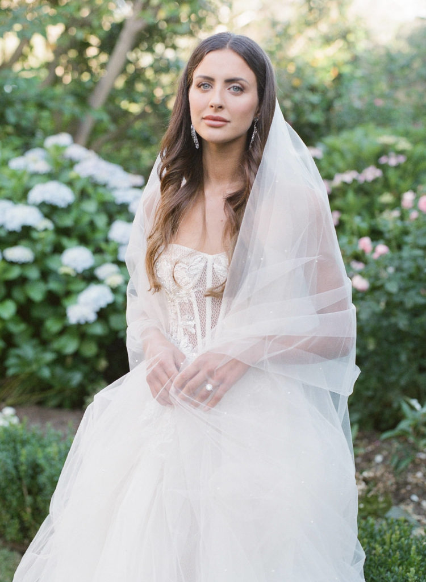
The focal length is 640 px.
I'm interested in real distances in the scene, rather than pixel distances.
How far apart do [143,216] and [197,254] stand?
0.37 metres

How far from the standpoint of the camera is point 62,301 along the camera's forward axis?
4324mm

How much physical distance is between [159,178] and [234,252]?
52 cm

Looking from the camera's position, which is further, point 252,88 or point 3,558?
point 3,558

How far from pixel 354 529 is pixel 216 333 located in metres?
0.69

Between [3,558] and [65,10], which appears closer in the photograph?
[3,558]

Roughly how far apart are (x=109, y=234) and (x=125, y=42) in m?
2.50

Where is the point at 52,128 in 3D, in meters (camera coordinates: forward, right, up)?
(6.29, -1.57, 1.59)

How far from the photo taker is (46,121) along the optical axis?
630 cm

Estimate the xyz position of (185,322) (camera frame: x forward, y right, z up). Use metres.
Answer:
(1.99, -0.09, -0.10)

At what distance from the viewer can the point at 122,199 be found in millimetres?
4727

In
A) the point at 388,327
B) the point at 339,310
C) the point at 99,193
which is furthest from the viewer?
the point at 99,193

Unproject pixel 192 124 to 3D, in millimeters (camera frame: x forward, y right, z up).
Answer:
(2027, -66, 527)

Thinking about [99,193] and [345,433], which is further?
[99,193]

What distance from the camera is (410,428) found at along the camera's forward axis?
3367 mm

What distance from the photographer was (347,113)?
330 inches

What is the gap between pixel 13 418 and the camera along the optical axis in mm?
3584

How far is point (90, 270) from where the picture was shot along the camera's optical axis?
448cm

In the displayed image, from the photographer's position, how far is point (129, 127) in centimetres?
690

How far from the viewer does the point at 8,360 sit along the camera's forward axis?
14.0 feet

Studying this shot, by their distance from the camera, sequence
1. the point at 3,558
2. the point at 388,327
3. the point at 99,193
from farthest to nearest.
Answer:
the point at 99,193 > the point at 388,327 > the point at 3,558

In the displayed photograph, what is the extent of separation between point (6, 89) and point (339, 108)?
4.52m

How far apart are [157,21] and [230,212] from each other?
483cm
